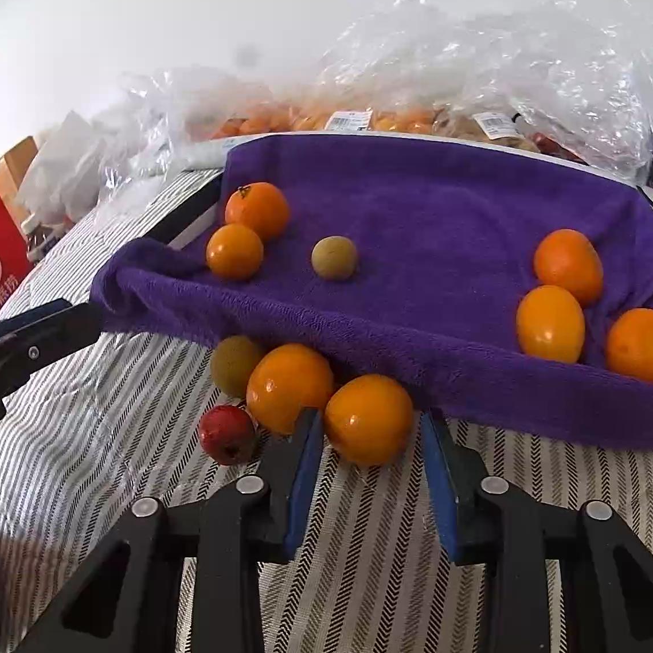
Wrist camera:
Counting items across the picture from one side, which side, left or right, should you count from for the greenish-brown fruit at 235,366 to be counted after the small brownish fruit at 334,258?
right
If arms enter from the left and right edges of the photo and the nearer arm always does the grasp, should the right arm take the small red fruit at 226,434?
no
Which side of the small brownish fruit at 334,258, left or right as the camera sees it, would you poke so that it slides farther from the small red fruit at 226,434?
left
